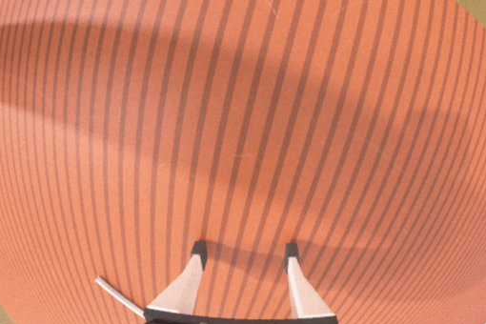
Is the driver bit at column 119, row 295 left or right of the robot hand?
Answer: Left.
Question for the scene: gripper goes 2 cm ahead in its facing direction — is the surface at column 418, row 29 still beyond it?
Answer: No.
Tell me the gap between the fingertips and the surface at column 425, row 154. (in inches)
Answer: About 6.2 in.
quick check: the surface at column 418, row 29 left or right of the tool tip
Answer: Right.
